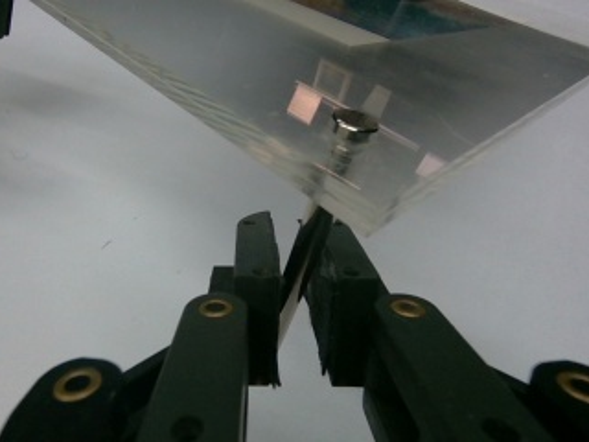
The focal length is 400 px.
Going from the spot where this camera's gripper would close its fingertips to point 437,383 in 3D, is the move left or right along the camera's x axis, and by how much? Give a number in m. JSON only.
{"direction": "right", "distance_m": 0.021}

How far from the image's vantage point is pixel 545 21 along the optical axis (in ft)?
1.030

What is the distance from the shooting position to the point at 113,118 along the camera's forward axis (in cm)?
25.0

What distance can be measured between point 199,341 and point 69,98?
0.271 m

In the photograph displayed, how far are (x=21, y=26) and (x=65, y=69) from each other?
0.335ft

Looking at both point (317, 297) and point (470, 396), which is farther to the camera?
point (317, 297)

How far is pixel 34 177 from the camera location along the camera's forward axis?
21.7cm

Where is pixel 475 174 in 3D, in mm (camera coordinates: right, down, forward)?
(94, -25, 218)

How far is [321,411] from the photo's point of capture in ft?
0.475

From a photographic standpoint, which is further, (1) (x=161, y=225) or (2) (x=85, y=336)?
(1) (x=161, y=225)

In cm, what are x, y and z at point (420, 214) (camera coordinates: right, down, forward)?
(6.1, -0.3, 20.2)

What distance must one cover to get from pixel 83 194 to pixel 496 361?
209 mm

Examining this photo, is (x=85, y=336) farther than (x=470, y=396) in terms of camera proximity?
Yes

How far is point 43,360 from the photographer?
15.3cm

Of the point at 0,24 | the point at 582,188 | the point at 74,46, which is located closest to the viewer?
the point at 0,24

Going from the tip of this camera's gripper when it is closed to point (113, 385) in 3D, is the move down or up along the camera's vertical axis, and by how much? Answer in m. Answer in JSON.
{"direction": "down", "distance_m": 0.017}

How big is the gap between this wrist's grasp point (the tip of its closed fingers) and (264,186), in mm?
104

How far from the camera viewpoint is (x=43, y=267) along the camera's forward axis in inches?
7.09

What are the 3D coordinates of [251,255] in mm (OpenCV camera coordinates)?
(-9, 7, 79)

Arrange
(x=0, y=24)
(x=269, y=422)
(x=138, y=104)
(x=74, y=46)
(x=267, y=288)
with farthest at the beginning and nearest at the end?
1. (x=74, y=46)
2. (x=138, y=104)
3. (x=0, y=24)
4. (x=269, y=422)
5. (x=267, y=288)

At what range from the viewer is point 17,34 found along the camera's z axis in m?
0.326

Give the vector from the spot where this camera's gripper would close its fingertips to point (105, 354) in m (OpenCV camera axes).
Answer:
(-0.074, 0.048, 0.043)

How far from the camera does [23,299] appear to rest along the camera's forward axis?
0.558 ft

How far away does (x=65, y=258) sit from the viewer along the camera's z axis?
18.4 cm

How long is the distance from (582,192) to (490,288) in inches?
3.16

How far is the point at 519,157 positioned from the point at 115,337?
0.222 m

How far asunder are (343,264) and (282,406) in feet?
0.302
